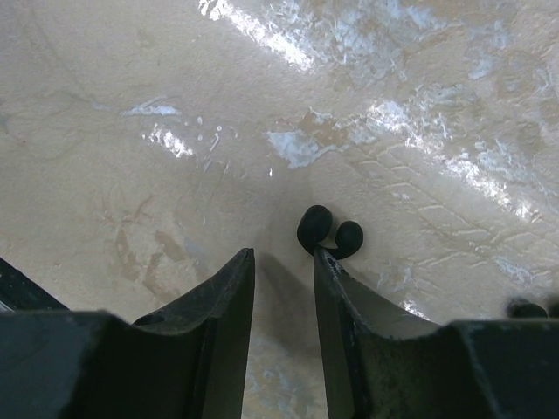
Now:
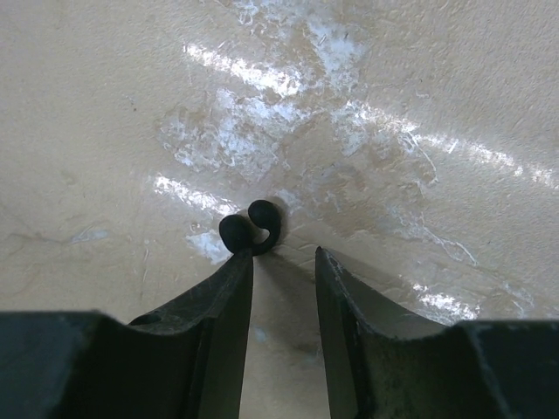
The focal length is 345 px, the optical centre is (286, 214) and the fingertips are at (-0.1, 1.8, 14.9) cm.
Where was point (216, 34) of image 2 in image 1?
out of view
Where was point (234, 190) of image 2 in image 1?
[336, 91]
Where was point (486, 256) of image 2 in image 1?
out of view
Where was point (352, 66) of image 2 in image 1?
out of view
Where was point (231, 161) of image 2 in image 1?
[343, 59]
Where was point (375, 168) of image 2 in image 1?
[498, 98]
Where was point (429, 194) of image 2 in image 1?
[548, 137]
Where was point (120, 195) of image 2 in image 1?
[203, 70]
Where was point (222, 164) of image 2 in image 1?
[331, 60]
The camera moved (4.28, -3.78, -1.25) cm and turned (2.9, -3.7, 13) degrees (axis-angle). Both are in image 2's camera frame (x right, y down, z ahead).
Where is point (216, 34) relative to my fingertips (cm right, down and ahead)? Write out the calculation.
Same point in image 1: out of view, so can't triangulate
Depth by eye ≈ 14.8 cm
Right of the camera = (x − centre x) × depth ÷ focal length = (216 − 286) × 14.8 ÷ 345 = -3.0 cm
Down from the camera = (y − centre y) × depth ÷ focal length = (34 − 214) × 14.8 ÷ 345 = -7.7 cm
Offset = (right, down, depth) − fingertips = (-3.0, -7.7, 14.8) − (-0.1, 1.8, 14.9) = (-2.9, -9.5, -0.1) cm
If I closed now, would that point be between the fingertips? no
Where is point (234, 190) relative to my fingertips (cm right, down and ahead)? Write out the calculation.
Same point in image 1: (336, 91)
Lens distortion: small
Without the rotation = (336, 91) rotated by (-2.9, 3.7, -13) degrees = (331, 99)
Disparity in x = 331 − 234 = 97 px
Pixels from centre = 331 − 286 = 45 px
Depth = (focal length × move right − pixels from centre × move ahead) ÷ disparity = (345 × 4.28 − 45 × (-1.25)) ÷ 97 = (1476.6 − (-56.25)) ÷ 97 = 1532.85 ÷ 97 = 15.8 cm
Right of the camera = (x − centre x) × depth ÷ focal length = (234 − 286) × 15.8 ÷ 345 = -2.4 cm
Down from the camera = (y − centre y) × depth ÷ focal length = (190 − 214) × 15.8 ÷ 345 = -1.1 cm
Offset = (right, down, depth) − fingertips = (-2.4, -1.1, 15.8) − (-0.1, 1.8, 14.9) = (-2.3, -2.9, 0.9) cm
If I closed now, would that point be between the fingertips? no
